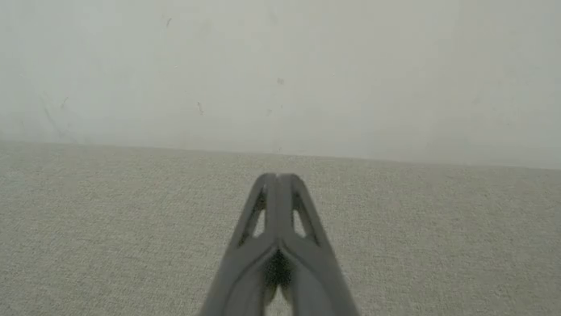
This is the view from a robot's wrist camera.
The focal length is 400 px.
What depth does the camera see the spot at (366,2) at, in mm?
473 millimeters
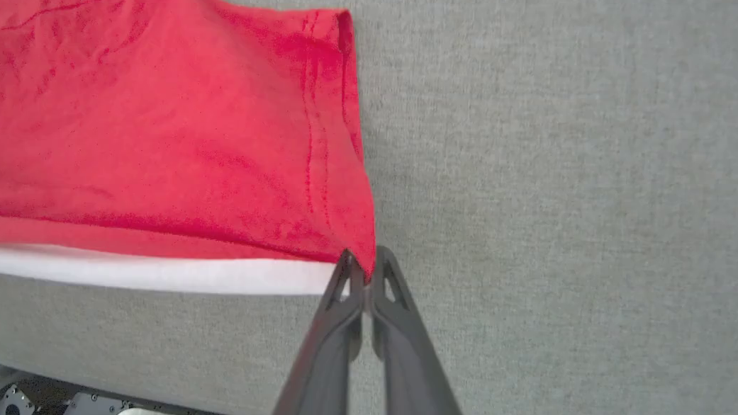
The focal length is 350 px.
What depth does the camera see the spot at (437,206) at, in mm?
166 millimeters
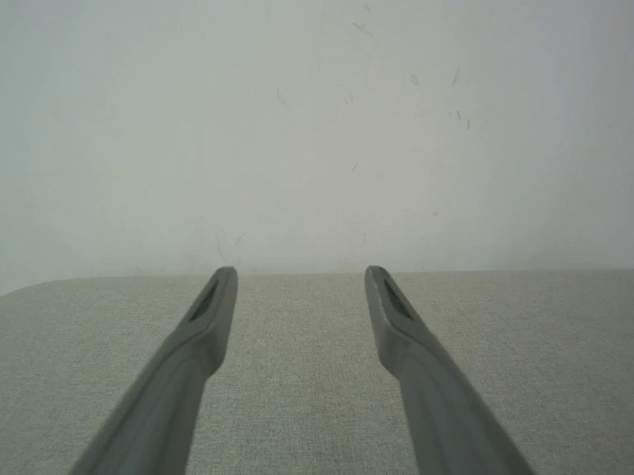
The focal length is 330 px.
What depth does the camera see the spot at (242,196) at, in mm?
525 millimeters
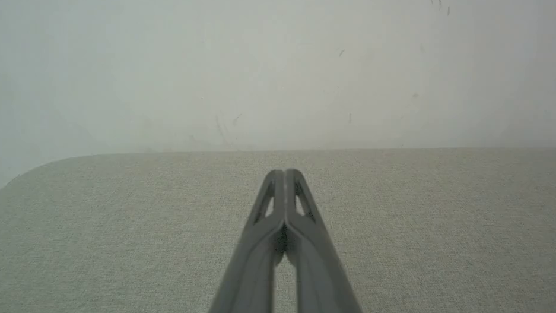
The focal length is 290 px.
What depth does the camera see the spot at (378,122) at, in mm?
568 millimeters
